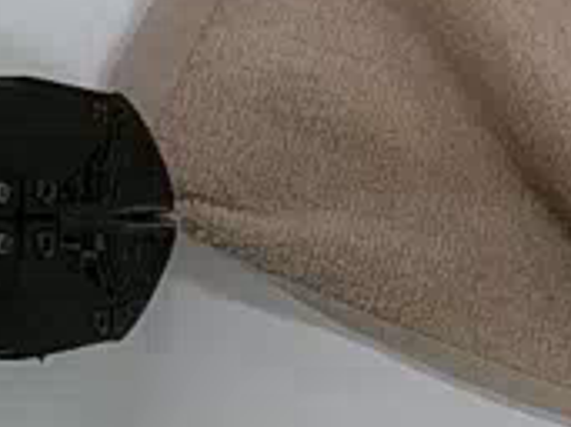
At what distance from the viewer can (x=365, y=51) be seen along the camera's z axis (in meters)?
0.241

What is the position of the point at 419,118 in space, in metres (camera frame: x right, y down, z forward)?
(0.045, -0.032, 0.239)

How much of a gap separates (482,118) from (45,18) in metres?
0.140

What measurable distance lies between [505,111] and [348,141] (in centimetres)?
5.7

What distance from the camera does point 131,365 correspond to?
207 mm

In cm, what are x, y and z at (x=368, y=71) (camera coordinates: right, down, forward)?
(2.8, -4.7, 23.9)

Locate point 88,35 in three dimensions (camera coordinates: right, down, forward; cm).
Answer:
(-5.6, -5.3, 22.6)

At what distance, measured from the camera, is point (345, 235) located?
224 mm

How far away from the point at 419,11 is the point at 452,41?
0.051ft

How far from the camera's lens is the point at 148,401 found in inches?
8.07

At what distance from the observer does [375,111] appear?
0.768 feet

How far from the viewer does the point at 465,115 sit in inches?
9.61

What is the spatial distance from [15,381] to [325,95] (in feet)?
0.389

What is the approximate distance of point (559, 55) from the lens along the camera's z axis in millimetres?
242

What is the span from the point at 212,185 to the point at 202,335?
0.144 ft

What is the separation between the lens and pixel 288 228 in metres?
0.220

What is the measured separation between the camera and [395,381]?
0.218 meters

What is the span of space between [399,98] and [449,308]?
71mm
